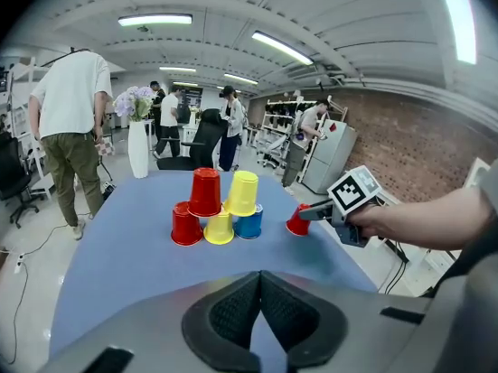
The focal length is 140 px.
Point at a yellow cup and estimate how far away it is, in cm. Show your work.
Pixel: (239, 204)
Edge pixels: (230, 192), (256, 195)
Apparent span = sqrt((256 - 230)^2 + (195 - 192)^2) = 26 px
Actual span: about 5.3 cm
Depth = focal length * actual span / apparent span = 140 * 5.3 / 26 = 28.5 cm
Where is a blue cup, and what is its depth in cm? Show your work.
Pixel: (248, 226)
Edge pixels: (237, 220), (261, 222)
Apparent span = sqrt((261 - 237)^2 + (222 - 220)^2) = 24 px
Actual span: about 5.7 cm
Depth = focal length * actual span / apparent span = 140 * 5.7 / 24 = 33.2 cm
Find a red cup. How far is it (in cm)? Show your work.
Pixel: (205, 192)
Edge pixels: (192, 192), (220, 192)
Apparent span = 220 - 192 = 28 px
Actual span: about 5.1 cm
Depth = focal length * actual span / apparent span = 140 * 5.1 / 28 = 25.5 cm
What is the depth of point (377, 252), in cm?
163.5
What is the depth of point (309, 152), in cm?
281.7
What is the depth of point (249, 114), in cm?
580.0
